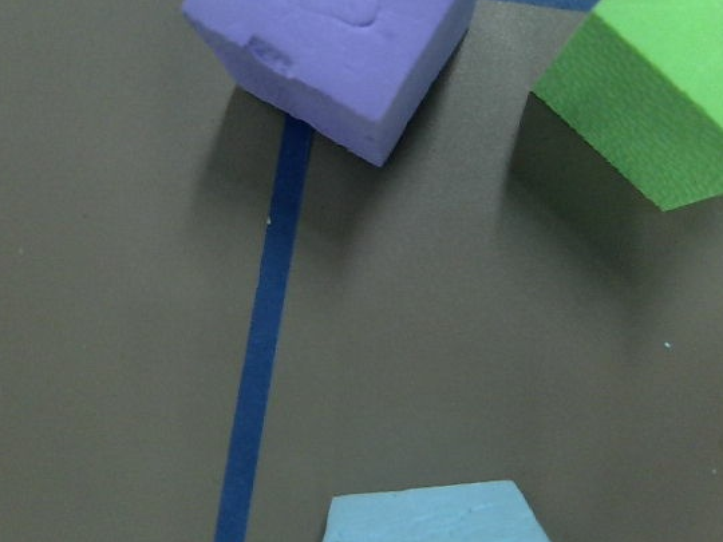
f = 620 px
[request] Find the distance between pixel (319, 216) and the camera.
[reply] Close to 208 millimetres.
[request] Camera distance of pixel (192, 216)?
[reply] 209 millimetres from the camera.
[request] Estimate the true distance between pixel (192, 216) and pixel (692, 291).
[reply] They're about 169 millimetres apart.
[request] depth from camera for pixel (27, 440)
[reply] The camera is 209 millimetres from pixel (27, 440).
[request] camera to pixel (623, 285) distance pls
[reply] About 203 millimetres.
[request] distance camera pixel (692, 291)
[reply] That's 202 millimetres.
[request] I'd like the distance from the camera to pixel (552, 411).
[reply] Roughly 202 millimetres from the viewpoint.
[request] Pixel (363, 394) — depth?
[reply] That's 205 millimetres.
